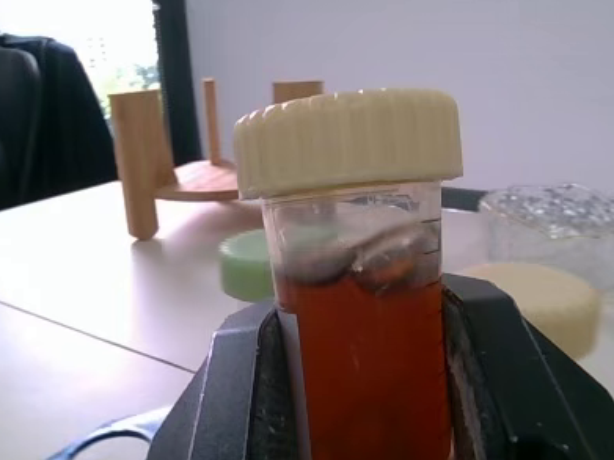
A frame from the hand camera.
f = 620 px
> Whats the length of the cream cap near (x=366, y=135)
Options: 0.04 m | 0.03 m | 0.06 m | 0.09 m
0.03 m
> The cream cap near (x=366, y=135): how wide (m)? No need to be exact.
0.01 m
